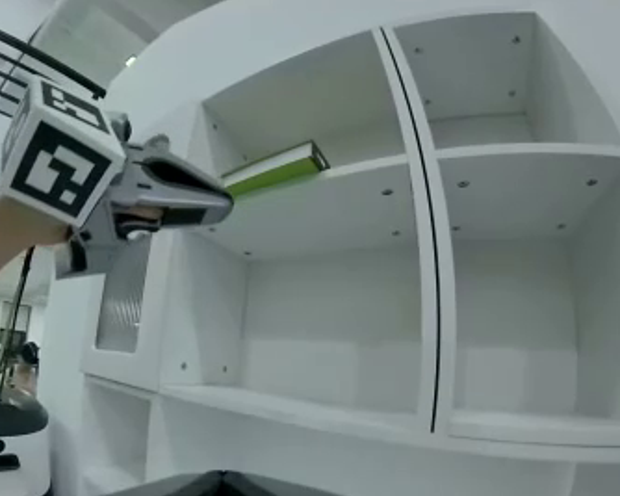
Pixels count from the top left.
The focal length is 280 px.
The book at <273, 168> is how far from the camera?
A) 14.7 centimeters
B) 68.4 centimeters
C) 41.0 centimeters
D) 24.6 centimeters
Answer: C)
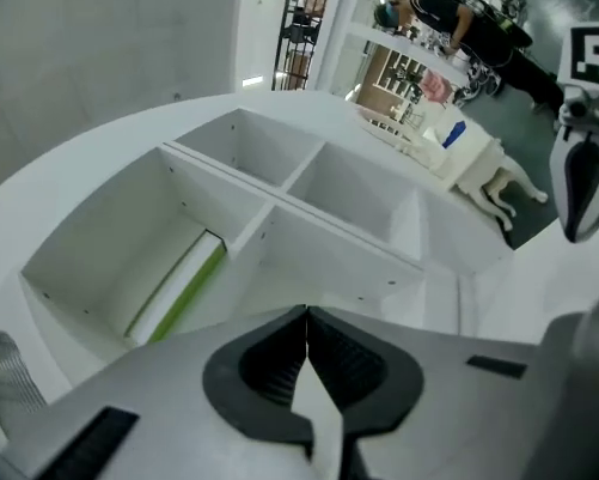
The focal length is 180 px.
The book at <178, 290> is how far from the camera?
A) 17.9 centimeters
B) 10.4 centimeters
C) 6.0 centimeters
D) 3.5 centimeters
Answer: A)
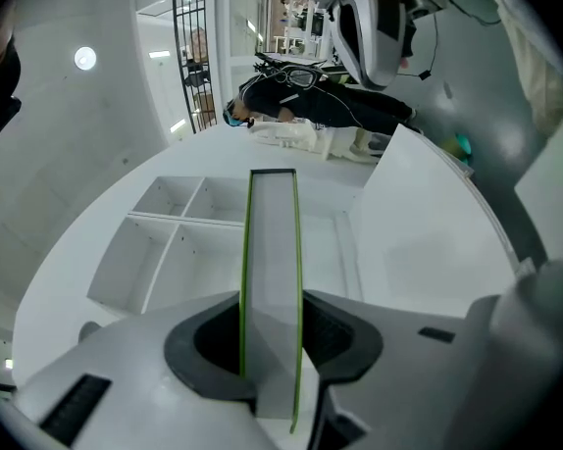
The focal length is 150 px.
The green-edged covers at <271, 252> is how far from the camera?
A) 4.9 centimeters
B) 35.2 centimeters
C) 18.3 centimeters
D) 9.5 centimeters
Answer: D)
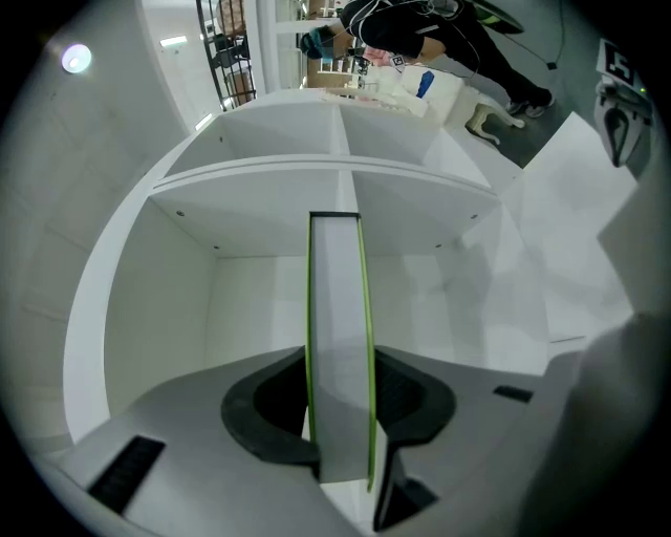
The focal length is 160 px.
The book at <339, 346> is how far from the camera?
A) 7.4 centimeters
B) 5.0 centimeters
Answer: A)
